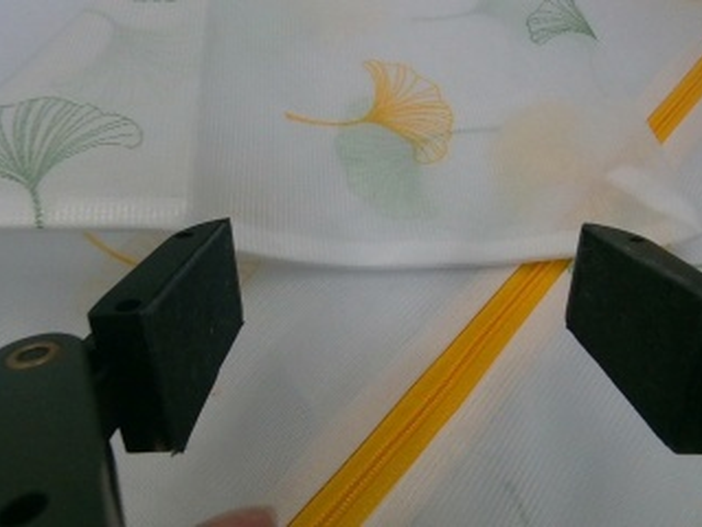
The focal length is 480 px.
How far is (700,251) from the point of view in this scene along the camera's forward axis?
0.484 ft

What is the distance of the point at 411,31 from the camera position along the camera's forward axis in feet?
0.66

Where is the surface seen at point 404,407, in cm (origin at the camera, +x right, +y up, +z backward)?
(1.4, -3.8, -12.5)

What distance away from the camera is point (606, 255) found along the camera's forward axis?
87mm

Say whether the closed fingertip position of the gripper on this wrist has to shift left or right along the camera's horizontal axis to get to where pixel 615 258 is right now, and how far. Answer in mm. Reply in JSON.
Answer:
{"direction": "right", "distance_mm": 39}

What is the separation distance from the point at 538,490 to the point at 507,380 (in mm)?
28

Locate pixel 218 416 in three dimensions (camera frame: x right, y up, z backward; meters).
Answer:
(-0.034, -0.039, -0.124)

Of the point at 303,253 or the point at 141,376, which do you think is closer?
the point at 141,376

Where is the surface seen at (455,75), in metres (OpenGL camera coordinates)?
(0.042, 0.075, -0.187)

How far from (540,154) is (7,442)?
165 mm

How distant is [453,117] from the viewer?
0.577 feet

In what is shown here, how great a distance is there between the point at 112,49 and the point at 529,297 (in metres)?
0.18

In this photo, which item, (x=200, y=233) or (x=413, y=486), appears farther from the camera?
(x=413, y=486)

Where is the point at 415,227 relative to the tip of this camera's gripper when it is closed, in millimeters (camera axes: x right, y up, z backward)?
(11, 7, -45)

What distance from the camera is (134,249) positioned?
0.15m

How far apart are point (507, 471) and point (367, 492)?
0.117 feet

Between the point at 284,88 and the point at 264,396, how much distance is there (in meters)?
0.12

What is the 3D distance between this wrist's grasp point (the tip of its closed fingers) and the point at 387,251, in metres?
0.04

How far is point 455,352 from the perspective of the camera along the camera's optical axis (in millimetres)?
133

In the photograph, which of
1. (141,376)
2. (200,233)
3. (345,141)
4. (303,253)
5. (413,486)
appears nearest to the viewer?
(141,376)

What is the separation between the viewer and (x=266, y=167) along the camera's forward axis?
16.5 centimetres

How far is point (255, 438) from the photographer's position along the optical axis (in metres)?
0.12

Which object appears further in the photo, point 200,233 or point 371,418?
point 371,418

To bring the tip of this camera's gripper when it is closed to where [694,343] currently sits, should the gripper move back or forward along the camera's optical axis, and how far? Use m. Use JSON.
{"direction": "back", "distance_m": 0.038}

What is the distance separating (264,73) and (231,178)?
53 mm

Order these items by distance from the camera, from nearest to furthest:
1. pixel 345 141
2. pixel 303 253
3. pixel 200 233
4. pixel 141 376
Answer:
pixel 141 376, pixel 200 233, pixel 303 253, pixel 345 141

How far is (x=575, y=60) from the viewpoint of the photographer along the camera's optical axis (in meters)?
0.19
